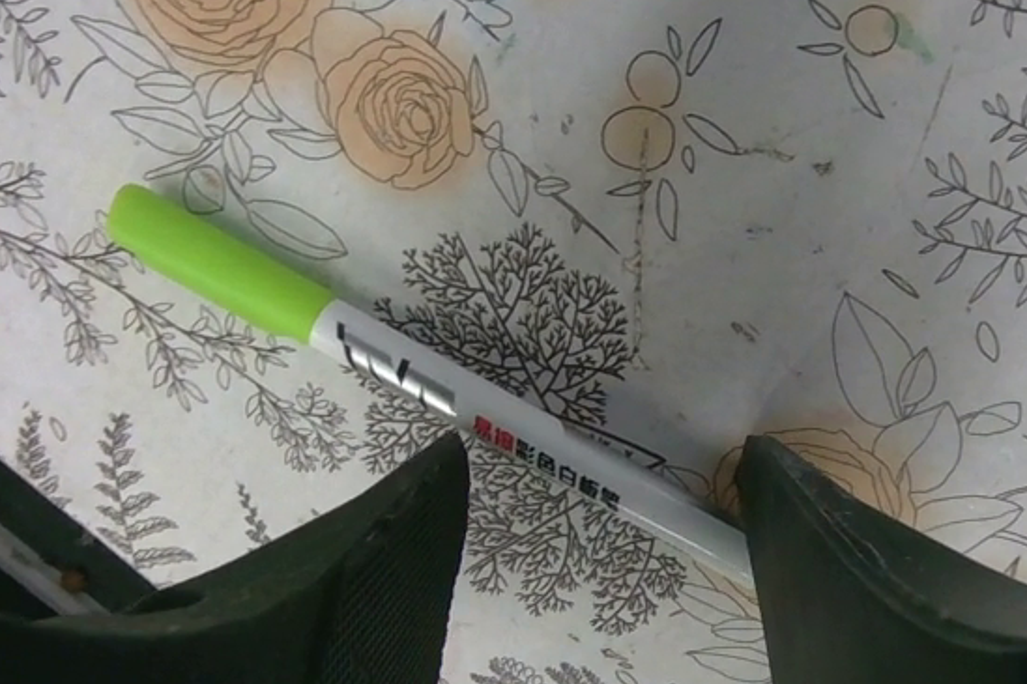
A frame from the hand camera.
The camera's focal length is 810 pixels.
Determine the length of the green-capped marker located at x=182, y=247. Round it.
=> 4 centimeters
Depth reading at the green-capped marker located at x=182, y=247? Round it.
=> 14 centimeters
